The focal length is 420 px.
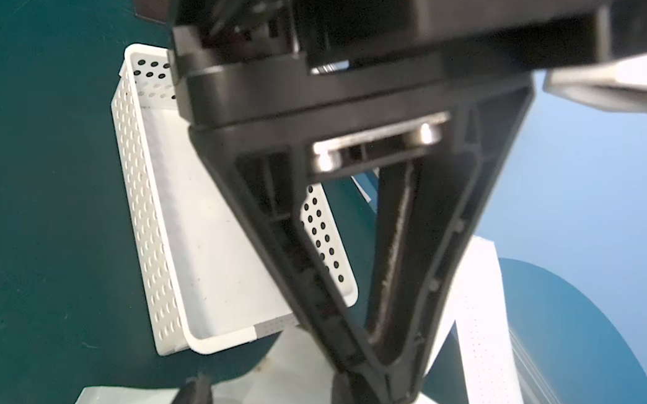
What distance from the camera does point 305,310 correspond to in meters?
0.111

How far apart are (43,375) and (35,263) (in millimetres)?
90

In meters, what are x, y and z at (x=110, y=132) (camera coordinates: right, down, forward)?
(-0.250, -0.076, 0.452)

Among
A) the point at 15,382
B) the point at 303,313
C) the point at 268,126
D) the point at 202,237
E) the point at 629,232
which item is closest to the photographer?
the point at 268,126

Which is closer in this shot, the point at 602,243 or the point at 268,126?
the point at 268,126

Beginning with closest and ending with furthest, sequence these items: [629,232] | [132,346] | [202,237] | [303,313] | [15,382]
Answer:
[303,313] → [15,382] → [132,346] → [202,237] → [629,232]

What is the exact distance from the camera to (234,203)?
93 mm

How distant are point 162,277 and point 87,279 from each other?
7.1cm

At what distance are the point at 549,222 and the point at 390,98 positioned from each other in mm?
566

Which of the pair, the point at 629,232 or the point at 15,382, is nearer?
the point at 15,382

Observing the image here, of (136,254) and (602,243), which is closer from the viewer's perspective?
(136,254)

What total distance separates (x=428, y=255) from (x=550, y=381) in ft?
2.007

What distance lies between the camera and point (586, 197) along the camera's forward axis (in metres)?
0.561

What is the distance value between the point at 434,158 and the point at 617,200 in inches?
20.86

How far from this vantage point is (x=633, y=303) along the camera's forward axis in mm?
561

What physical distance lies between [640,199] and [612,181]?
0.031m

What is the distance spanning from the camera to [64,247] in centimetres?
36.8

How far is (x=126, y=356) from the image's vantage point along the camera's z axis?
370 millimetres

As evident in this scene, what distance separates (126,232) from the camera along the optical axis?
1.371 feet

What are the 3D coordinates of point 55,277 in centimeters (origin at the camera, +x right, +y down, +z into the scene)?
(-24.6, 6.5, 35.4)

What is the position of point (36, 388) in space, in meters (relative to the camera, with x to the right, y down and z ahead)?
(-0.232, 0.139, 0.314)

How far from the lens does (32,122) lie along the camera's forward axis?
15.54 inches

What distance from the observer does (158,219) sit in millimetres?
386
